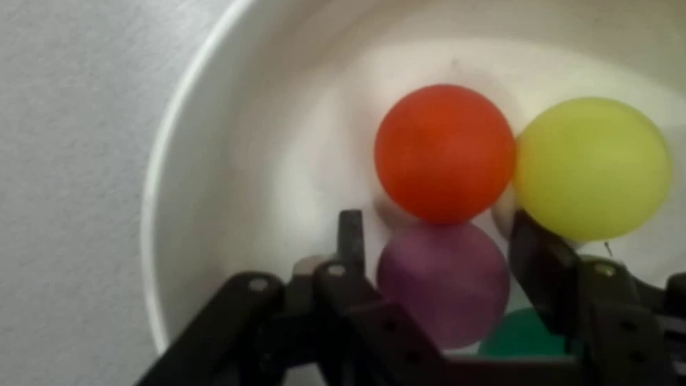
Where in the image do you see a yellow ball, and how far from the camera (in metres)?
[592, 168], 0.137 metres

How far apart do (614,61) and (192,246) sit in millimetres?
137

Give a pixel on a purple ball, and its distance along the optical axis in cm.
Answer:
[442,288], 15.2 cm

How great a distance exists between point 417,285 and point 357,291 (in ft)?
0.14

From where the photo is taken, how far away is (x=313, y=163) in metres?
0.17

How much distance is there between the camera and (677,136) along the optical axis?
159 mm

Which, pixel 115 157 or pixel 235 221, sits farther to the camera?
pixel 115 157

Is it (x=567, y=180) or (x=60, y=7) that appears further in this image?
(x=60, y=7)

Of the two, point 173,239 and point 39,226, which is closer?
point 173,239

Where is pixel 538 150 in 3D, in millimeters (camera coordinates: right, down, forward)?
(55, -12, 146)

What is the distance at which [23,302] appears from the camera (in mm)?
219

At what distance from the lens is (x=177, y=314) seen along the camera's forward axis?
5.47 inches

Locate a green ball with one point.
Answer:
(522, 334)

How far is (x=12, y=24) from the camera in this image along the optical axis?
18.7 centimetres

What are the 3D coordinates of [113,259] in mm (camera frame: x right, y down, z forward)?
(-93, 27, 208)

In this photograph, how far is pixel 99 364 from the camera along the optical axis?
0.730ft

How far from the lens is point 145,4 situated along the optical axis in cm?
17.9

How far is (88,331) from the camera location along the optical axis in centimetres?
21.9

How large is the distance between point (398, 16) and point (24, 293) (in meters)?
0.19

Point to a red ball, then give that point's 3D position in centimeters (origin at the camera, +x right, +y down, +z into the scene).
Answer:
(443,153), at (2.9, -1.1, 14.8)

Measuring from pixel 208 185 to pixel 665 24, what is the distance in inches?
5.62
